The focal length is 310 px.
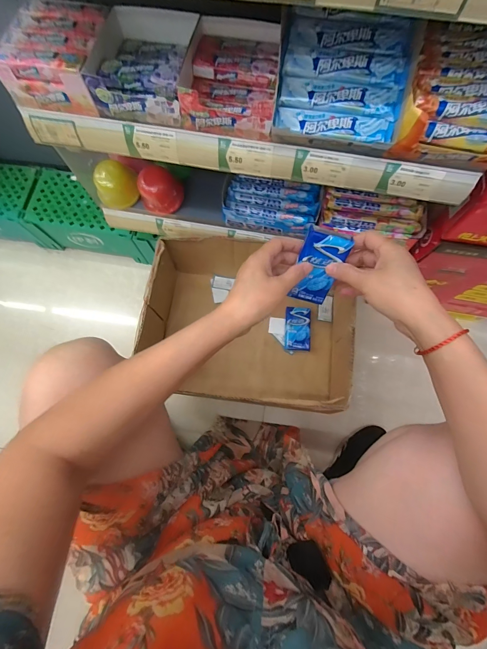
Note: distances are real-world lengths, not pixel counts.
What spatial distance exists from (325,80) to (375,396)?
2.023ft

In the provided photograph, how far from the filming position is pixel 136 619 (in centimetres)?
19.7

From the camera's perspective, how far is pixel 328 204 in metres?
0.53

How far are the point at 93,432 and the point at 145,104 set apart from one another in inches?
14.62

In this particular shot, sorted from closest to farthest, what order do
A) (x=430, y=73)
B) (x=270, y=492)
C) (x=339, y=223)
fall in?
(x=430, y=73) < (x=270, y=492) < (x=339, y=223)

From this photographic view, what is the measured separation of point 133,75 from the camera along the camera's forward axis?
369 millimetres

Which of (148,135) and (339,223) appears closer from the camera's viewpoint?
(148,135)

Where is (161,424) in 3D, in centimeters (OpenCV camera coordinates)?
(-10.1, 12.3, 37.7)

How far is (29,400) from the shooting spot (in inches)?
12.32

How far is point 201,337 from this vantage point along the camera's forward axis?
304 millimetres

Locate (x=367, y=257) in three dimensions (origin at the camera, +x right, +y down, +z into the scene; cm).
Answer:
(14.7, -7.9, 36.1)

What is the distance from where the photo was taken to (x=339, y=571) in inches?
13.29

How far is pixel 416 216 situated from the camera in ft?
1.67

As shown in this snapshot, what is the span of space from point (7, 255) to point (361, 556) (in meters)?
1.00

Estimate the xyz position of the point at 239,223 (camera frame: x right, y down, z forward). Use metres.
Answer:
(-0.007, -0.183, 0.555)

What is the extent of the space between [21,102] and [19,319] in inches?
21.68

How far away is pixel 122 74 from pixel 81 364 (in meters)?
0.35

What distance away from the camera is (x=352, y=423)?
2.361 ft

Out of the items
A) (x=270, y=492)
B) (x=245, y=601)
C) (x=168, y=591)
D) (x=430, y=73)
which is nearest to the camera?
(x=168, y=591)

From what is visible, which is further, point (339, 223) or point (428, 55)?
point (339, 223)

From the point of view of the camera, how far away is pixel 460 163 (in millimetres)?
349

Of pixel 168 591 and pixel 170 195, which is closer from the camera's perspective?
pixel 168 591

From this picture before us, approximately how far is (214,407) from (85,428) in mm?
458
